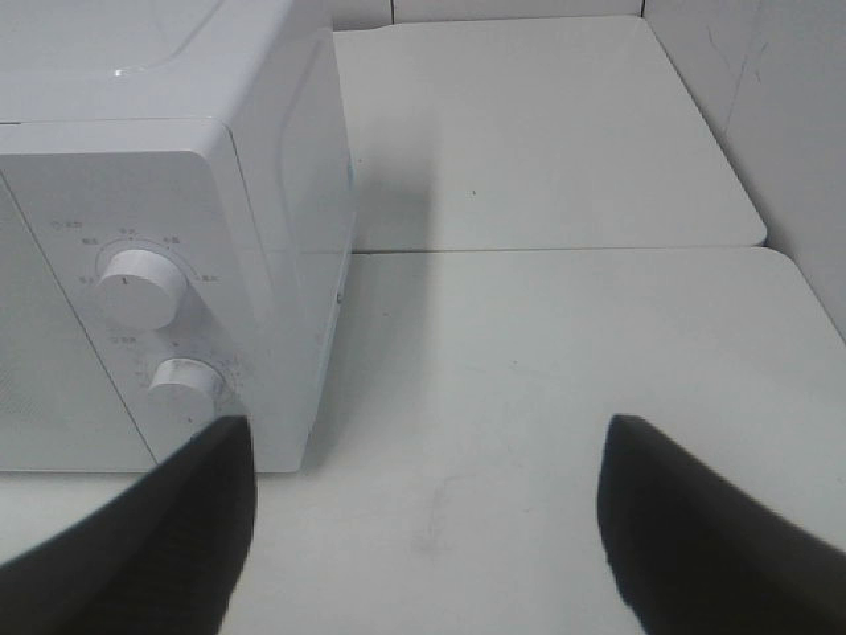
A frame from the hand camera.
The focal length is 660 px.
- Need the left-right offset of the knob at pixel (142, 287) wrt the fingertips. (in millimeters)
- Left 125 millimeters.
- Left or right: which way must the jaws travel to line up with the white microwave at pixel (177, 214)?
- Left.
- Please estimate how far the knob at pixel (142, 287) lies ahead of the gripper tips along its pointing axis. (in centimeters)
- Around 19 centimeters.
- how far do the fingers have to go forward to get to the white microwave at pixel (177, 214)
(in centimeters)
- Around 19 centimeters.
